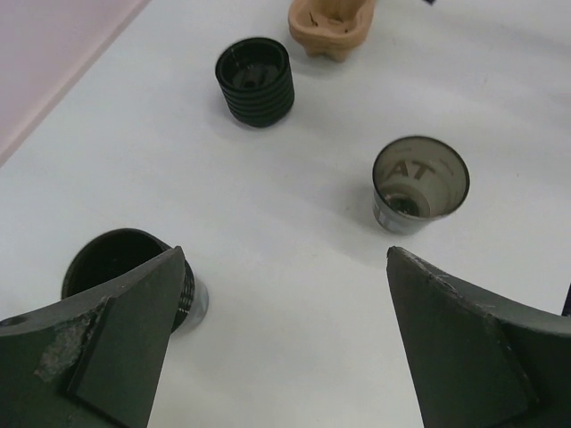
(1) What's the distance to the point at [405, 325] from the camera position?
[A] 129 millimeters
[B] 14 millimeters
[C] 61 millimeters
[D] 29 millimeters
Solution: [A]
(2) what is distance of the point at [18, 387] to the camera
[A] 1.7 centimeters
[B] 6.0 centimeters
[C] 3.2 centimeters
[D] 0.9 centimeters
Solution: [B]
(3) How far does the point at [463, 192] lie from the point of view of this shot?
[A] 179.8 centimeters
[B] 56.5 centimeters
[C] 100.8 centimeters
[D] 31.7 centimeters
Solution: [D]
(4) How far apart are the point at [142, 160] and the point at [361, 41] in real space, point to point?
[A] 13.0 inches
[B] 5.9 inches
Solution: [A]
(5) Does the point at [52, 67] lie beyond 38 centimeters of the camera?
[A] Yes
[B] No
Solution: [A]
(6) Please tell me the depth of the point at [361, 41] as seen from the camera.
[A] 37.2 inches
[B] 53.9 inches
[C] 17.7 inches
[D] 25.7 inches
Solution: [C]
